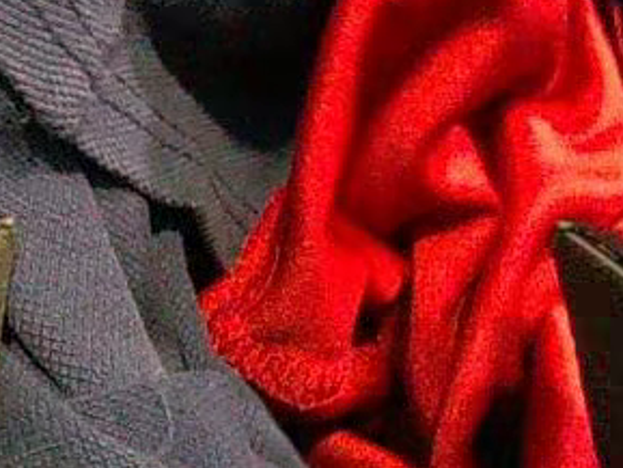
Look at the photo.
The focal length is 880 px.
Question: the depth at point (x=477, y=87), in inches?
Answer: Approximately 5.4 in.

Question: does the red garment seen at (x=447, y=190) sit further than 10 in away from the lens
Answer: nope

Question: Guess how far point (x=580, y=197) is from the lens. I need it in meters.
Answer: The camera is 0.150 m from point (x=580, y=197).

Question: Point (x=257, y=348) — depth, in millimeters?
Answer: 138 mm, roughly.

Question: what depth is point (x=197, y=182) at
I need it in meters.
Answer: Its depth is about 0.141 m.

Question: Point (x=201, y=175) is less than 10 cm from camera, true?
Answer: nope

